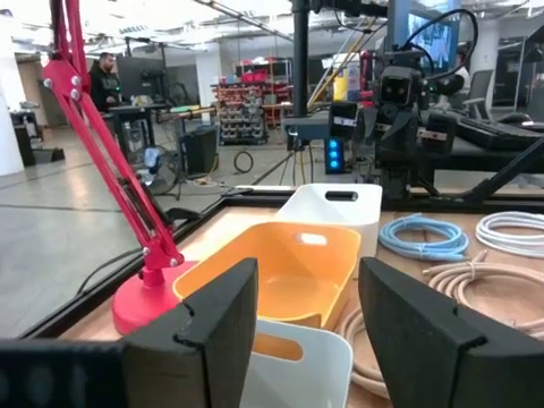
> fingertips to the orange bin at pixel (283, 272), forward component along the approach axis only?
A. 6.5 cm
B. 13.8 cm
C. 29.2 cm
C
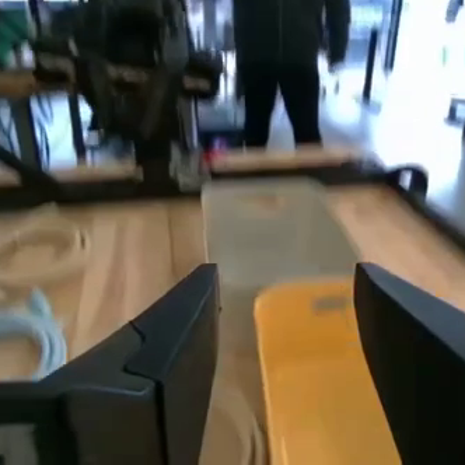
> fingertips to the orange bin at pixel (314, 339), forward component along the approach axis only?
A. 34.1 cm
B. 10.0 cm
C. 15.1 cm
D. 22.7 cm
D
